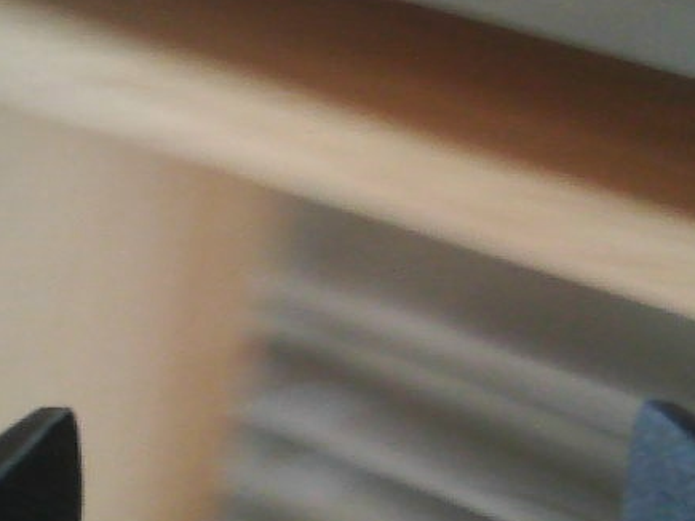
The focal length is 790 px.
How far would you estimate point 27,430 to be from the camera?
0.112 m

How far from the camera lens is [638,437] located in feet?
0.357

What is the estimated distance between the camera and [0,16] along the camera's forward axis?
0.728 feet

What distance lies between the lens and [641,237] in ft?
0.629

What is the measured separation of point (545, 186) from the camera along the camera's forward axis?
197 millimetres

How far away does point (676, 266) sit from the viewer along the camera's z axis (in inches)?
7.52

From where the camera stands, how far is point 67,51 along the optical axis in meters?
0.219

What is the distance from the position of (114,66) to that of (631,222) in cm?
14.2

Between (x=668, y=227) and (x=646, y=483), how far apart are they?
9.6cm

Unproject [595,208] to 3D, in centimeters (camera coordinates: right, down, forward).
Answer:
(6.0, -1.3, 19.3)

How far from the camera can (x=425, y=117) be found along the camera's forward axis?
0.712 feet

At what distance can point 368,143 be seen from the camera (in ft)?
0.674

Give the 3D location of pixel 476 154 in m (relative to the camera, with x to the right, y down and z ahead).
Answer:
(0.033, -0.027, 0.203)

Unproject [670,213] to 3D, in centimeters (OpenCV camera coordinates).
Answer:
(7.7, -1.1, 18.9)

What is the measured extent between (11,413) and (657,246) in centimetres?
26.3

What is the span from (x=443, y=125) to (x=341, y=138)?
2.9 centimetres
